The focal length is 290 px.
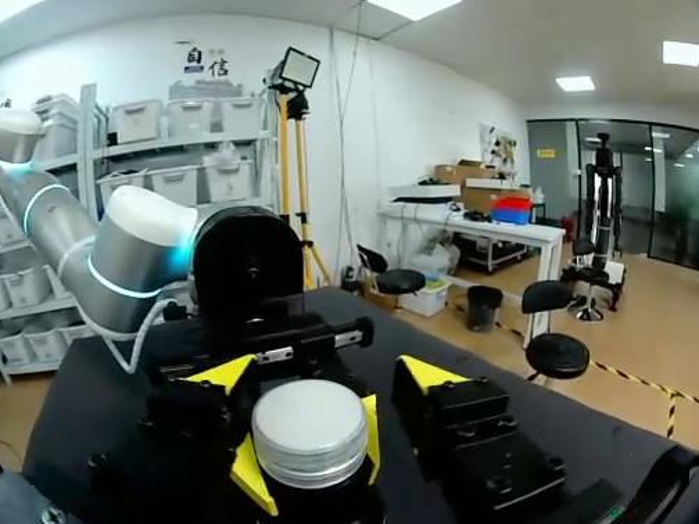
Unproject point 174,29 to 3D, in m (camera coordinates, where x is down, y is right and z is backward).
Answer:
(-1.817, -1.324, -1.411)

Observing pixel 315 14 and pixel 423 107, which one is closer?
pixel 315 14

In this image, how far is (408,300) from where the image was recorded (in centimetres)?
229.4

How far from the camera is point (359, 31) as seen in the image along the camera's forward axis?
86.30 inches

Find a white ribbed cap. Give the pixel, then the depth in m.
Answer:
[311, 434], 0.080 m

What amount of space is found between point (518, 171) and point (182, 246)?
5360 mm

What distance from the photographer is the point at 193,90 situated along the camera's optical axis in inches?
66.19

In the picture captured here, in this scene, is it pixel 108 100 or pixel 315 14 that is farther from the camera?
pixel 315 14

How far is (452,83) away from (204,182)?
10.648 ft

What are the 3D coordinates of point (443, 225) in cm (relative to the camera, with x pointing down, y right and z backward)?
(-25.5, 65.8, -196.7)

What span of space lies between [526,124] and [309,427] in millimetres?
6040

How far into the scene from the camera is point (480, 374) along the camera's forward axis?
1.236ft

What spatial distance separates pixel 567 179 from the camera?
13.190 feet

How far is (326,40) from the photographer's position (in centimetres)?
211.6

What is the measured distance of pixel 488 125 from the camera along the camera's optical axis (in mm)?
3583

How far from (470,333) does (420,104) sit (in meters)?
2.435

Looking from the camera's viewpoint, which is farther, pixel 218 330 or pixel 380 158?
pixel 380 158

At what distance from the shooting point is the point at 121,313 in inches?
9.52
